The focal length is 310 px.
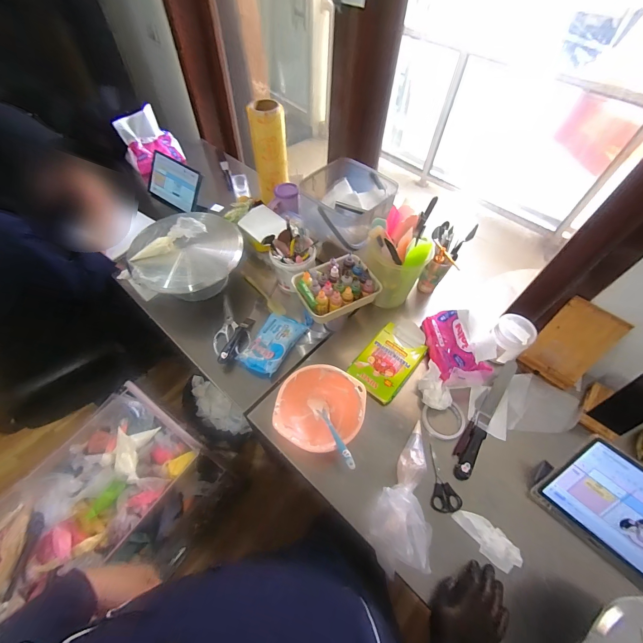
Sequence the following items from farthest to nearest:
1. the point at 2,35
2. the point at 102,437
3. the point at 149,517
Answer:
1. the point at 2,35
2. the point at 149,517
3. the point at 102,437

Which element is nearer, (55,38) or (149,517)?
(149,517)

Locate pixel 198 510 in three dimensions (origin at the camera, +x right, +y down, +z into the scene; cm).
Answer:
(-39.9, 61.0, 100.3)

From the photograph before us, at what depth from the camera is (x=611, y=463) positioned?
1.846 feet

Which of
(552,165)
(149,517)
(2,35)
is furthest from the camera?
(552,165)

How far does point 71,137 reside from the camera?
1.49m

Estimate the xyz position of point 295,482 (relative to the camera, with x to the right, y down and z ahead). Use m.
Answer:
(-0.104, 0.634, 1.218)

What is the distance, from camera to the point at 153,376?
127.1 centimetres

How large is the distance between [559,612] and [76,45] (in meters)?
2.37

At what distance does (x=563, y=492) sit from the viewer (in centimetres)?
59.9

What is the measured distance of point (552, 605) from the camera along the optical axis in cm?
52.6

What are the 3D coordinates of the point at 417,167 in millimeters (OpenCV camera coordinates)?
(686, -1100, 2212)

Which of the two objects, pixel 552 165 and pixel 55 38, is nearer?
pixel 55 38

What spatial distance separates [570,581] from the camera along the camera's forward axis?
0.57 m

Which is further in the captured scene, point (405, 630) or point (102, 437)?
point (102, 437)

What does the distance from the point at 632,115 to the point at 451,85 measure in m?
0.92

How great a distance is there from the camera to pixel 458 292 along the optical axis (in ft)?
5.53

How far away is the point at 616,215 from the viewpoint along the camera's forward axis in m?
0.62

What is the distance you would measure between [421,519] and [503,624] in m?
0.20

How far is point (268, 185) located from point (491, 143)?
5.486ft

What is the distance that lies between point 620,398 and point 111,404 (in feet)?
3.78

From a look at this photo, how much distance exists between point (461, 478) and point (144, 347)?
3.226 feet

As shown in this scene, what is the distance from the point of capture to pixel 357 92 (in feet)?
2.86
